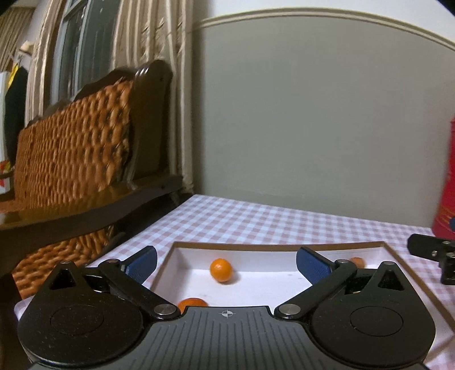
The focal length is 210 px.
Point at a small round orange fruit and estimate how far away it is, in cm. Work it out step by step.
Pixel: (221, 270)
Edges: (213, 278), (229, 262)
Size in the image = √((229 − 213)² + (278 − 262)²) = 23 px
Real size ≈ 2.8 cm
Depth = focal length × real size ÷ size in the image = 210 × 2.8 ÷ 23 = 25.6 cm
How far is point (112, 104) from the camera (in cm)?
48.8
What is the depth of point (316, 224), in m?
0.44
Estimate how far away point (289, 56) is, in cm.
45.0
